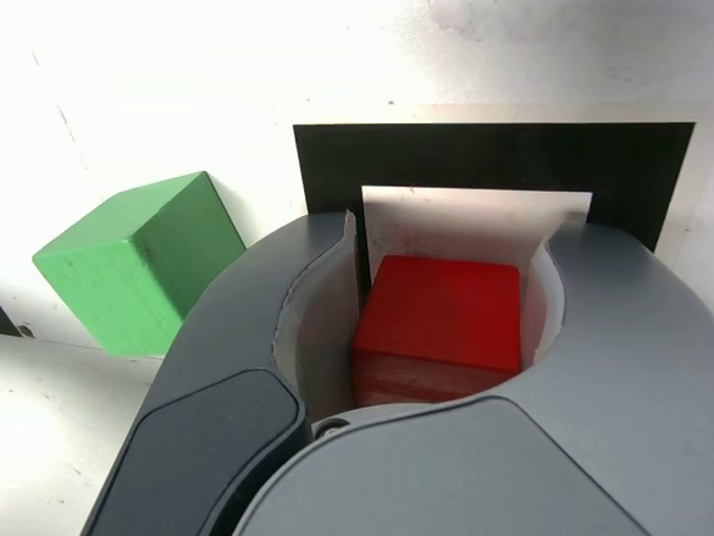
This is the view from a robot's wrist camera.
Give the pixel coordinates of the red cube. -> <444, 322>
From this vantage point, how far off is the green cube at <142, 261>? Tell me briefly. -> The distance between the lens and the green cube at <142, 261> is 12.3 cm.
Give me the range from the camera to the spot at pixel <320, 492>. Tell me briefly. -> The spot at pixel <320, 492> appears at a camera distance of 5.5 cm.
